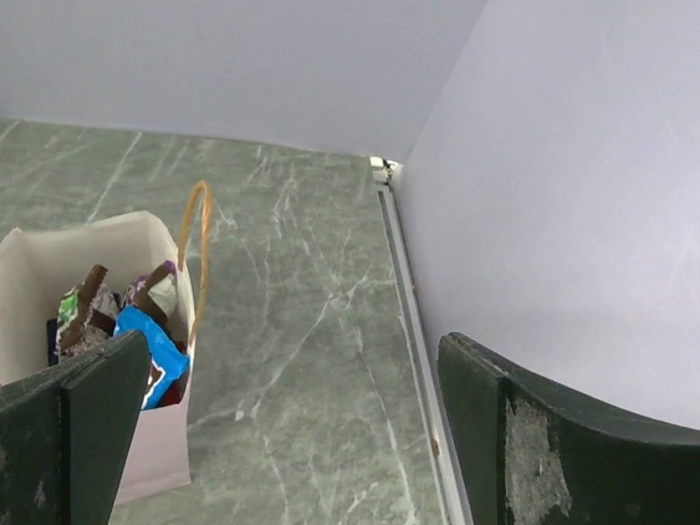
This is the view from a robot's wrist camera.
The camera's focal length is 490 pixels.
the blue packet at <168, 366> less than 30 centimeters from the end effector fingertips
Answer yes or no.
yes

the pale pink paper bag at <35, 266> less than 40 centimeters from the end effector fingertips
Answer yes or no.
yes

